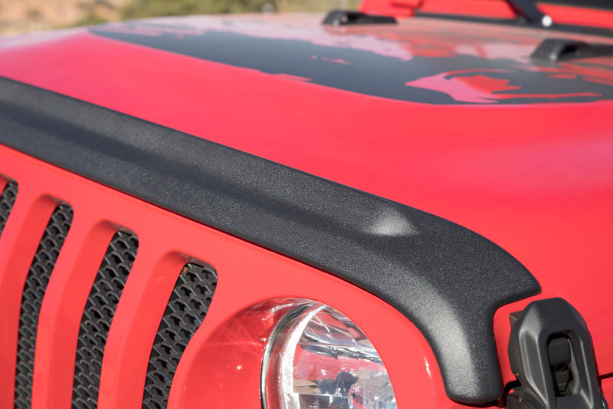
the black mesh grille insert located at [36, 300] range from camera - 1.28 m
